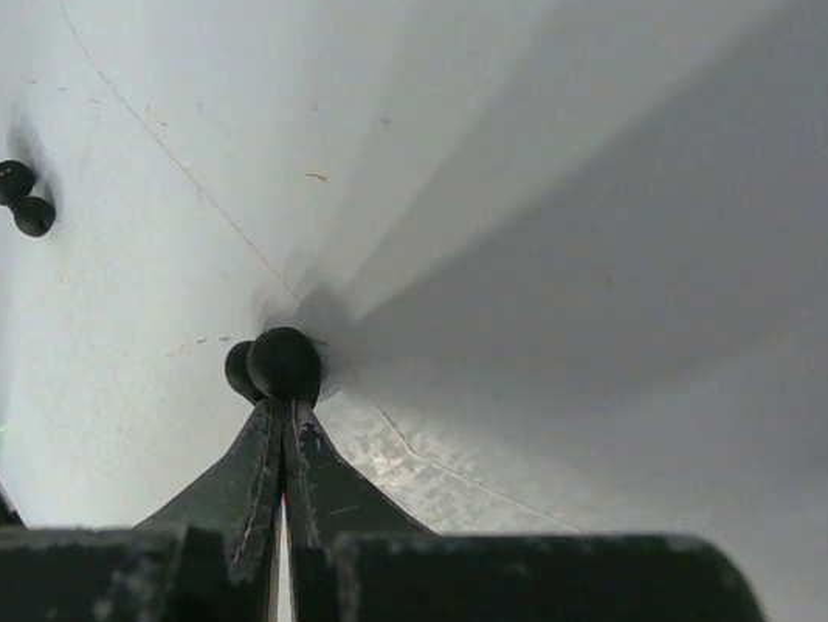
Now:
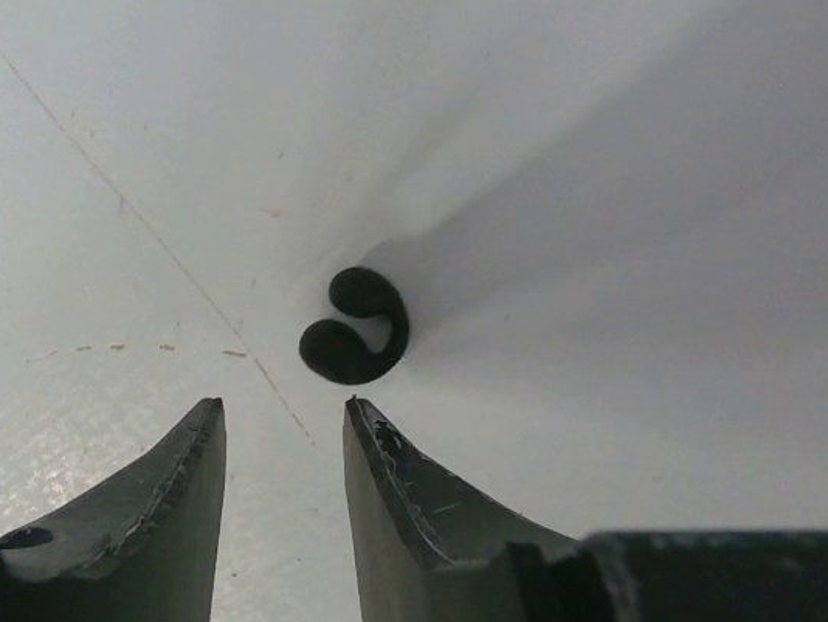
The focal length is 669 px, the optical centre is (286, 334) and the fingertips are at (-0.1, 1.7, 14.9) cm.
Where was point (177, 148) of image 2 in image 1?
[226, 120]
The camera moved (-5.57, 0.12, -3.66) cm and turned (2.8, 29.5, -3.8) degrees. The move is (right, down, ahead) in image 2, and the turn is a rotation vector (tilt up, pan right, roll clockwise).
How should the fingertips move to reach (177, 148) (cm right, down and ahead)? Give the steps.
Same point in image 1: (226, 120)
Lens distortion: small
Without the rotation = (226, 120) rotated by (-2.8, -29.5, 3.8) degrees = (-153, 100)
Parallax in x = -153 − 177 = -330 px
Pixels from centre = -153 − 286 = -439 px
Depth = (focal length × move right − pixels from centre × move ahead) / parallax = (669 × (-5.57) − (-439) × (-3.66)) / (-330) = (-3726.33 − 1606.74) / (-330) = -5333.07 / (-330) = 16.2 cm
Right of the camera = (x − centre x) × depth / focal length = (177 − 286) × 16.2 / 669 = -2.6 cm
Down from the camera = (y − centre y) × depth / focal length = (148 − 334) × 16.2 / 669 = -4.5 cm
From the fingertips = (right, down, depth) − fingertips = (-2.6, -4.5, 16.2) − (-0.1, 1.7, 14.9) = (-2.5, -6.2, 1.3) cm
Would closing now pinch that exact spot? no
